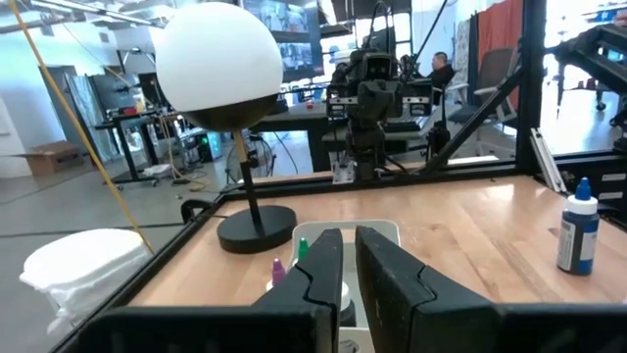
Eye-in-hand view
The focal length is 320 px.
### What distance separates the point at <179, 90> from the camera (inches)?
18.2 inches.

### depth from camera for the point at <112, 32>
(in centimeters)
477.5 centimeters.

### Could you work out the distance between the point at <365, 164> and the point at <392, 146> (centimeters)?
29.3 centimeters.

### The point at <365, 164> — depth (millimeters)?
766 millimeters.

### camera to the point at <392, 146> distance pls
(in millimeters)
1022 millimeters.

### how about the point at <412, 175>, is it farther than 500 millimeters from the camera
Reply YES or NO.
YES.

